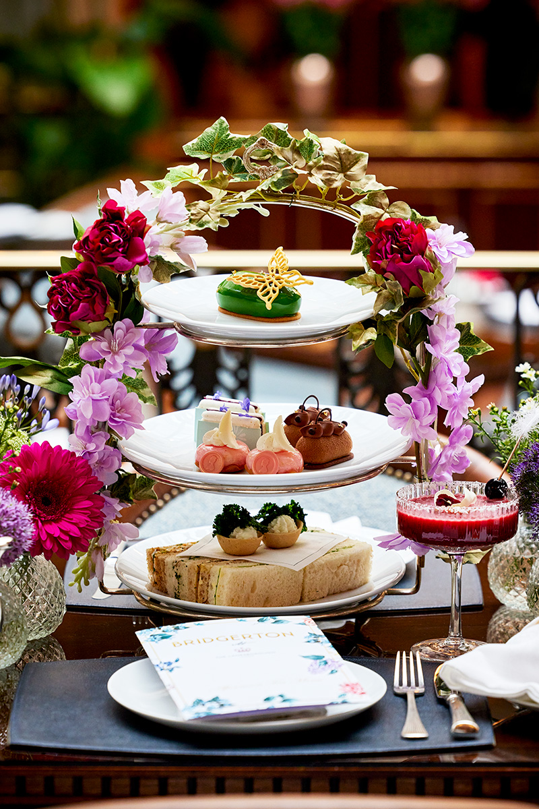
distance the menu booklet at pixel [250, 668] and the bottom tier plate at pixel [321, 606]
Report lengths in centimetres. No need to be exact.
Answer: ~17 cm
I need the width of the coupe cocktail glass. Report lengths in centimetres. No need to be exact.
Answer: Probably around 9 cm.
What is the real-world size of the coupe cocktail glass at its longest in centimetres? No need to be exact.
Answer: It measures roughly 15 cm.
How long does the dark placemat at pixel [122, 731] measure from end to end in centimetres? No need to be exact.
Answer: That's around 37 cm.
